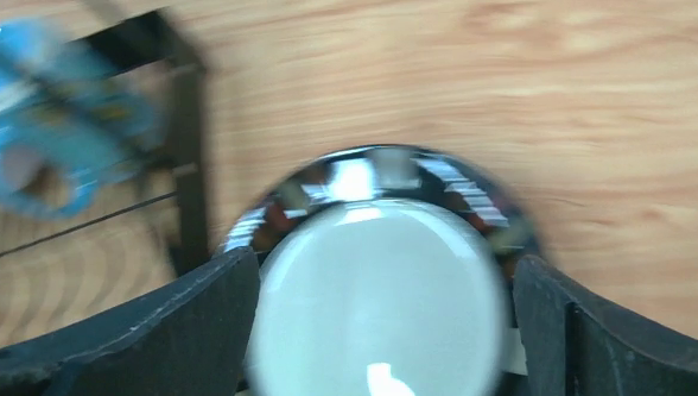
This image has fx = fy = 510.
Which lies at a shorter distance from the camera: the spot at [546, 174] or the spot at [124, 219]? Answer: Going with the spot at [546, 174].
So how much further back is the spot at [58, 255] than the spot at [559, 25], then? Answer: By about 3.6 inches.
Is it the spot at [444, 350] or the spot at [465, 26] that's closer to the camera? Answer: The spot at [444, 350] is in front.
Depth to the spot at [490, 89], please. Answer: Maybe 15.3 inches.
